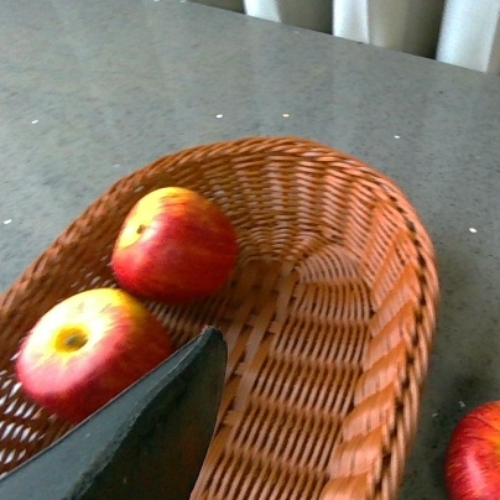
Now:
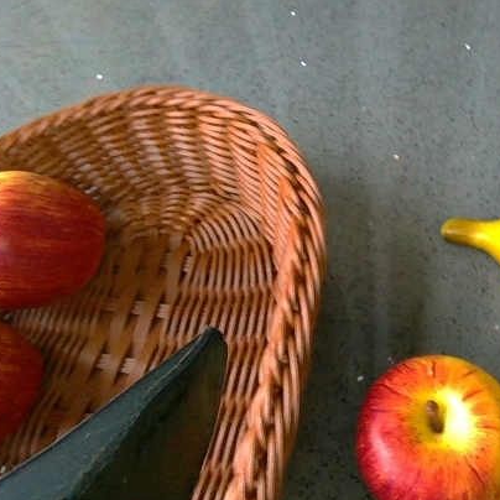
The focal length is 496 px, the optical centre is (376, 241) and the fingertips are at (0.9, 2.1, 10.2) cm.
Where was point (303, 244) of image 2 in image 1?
[421, 289]
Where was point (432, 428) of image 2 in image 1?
out of view
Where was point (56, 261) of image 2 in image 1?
[206, 268]
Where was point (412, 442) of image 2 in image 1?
out of view
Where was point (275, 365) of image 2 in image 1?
[398, 385]
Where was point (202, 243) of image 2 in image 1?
[309, 275]
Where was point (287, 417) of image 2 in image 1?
[408, 428]
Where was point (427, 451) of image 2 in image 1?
out of view
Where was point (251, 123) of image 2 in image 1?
[376, 183]
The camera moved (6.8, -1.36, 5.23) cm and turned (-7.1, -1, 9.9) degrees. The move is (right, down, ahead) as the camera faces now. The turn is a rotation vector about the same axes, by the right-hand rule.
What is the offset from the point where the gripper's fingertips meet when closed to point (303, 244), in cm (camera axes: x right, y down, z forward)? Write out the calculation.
Same point in image 1: (421, 289)
Lens distortion: small
Without the rotation = (421, 289) rotated by (7.1, 1, -9.9) degrees = (432, 219)
Shift in x = 432 - 303 = 129 px
Pixels from centre = 432 - 376 = 56 px
Depth = (focal length × move right - pixels from centre × move ahead) / shift = (496 × 6.8 - 56 × 5.23) / 129 = (3372.8 - 292.88) / 129 = 3079.92 / 129 = 23.9 cm
Right of the camera = (x - centre x) × depth / focal length = (303 - 376) × 23.9 / 496 = -3.5 cm
Down from the camera = (y - centre y) × depth / focal length = (244 - 241) × 23.9 / 496 = 0.1 cm
Offset = (right, down, depth) - fingertips = (-3.5, 0.1, 23.9) - (0.9, 2.1, 10.2) = (-4.4, -2.0, 13.7) cm
Between the fingers? no
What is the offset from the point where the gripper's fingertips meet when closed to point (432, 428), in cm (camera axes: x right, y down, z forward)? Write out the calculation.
Same point in image 1: out of view, so can't triangulate
Estimated depth ≈ 21.3 cm
Right of the camera = (x - centre x) × depth / focal length = (432 - 376) × 21.3 / 496 = 2.4 cm
Down from the camera = (y - centre y) × depth / focal length = (428 - 241) × 21.3 / 496 = 8.0 cm
Offset = (right, down, depth) - fingertips = (2.4, 8.0, 21.3) - (0.9, 2.1, 10.2) = (1.5, 5.9, 11.1) cm
Between the fingers? no
